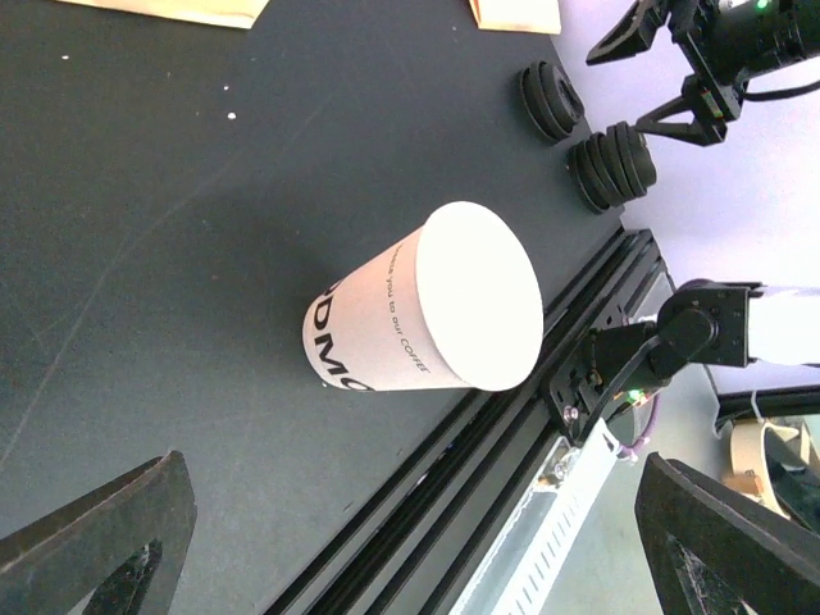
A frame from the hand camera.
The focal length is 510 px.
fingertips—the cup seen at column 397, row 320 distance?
My estimate: 12.1 centimetres.
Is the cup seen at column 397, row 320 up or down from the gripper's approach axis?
Shift down.
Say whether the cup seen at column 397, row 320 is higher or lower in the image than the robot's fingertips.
In the image, the cup seen at column 397, row 320 appears higher than the robot's fingertips.
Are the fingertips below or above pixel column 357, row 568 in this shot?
In the shot, the fingertips are above pixel column 357, row 568.
